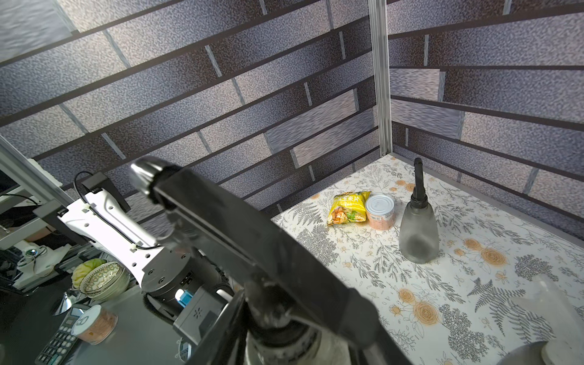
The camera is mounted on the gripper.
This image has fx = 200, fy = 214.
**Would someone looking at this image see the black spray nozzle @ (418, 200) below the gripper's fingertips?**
no

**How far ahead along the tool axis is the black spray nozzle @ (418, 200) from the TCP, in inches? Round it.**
around 12 inches

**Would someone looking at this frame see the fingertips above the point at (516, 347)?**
yes

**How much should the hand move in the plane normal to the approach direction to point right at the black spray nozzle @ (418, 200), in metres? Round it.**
0.25 metres to the right; 0.12 metres down

